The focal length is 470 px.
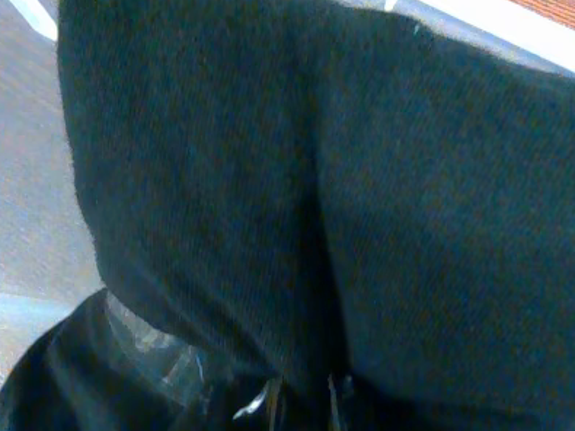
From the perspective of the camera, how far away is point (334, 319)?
0.081 metres

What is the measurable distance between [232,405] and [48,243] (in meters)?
0.160

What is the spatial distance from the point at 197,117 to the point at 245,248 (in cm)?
2.3

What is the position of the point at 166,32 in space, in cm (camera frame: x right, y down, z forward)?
(-1.9, -2.9, 7.5)

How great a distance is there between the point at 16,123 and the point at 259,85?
194 mm

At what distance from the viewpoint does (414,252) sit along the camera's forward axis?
0.076m

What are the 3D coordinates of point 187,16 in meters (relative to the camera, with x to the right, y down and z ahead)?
(-0.016, -0.031, 0.075)

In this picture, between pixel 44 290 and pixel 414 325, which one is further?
pixel 44 290

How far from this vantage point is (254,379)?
84mm

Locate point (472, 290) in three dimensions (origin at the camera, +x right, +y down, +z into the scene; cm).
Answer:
(2.9, 1.2, 7.7)

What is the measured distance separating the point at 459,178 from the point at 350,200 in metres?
0.017

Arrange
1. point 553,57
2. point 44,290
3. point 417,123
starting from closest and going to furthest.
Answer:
point 417,123 → point 44,290 → point 553,57

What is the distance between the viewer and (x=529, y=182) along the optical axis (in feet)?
0.242

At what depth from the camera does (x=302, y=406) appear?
80mm

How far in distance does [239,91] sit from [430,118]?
30 millimetres

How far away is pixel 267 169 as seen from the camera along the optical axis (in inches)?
3.02

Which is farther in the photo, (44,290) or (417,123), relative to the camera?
(44,290)

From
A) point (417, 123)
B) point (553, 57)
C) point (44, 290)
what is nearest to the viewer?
point (417, 123)

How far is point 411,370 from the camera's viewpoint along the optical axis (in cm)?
8.1

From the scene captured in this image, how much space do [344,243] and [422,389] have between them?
0.029 m

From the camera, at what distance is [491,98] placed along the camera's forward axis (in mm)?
73

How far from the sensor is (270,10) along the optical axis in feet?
0.245
